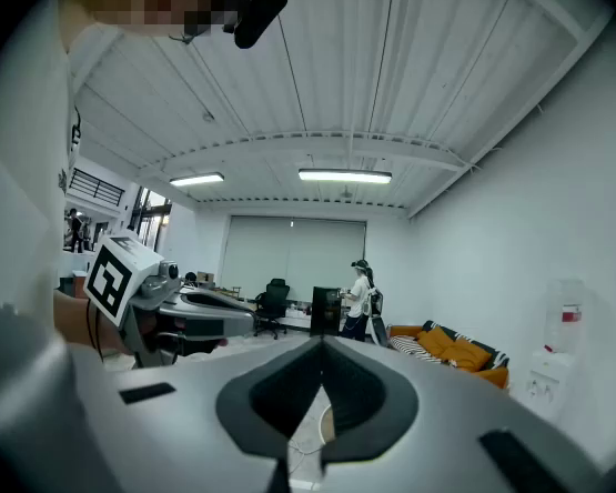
The surface at [276, 112] is less than 1.2 metres from camera, true? Write 1 for yes and 0 for no. -> 0
Can you tell how far the surface at [305, 208] is from the camera in m? -> Its depth is about 4.03 metres.
distance camera the surface at [346, 264]
Use m. -> I'd estimate 3.82 metres.
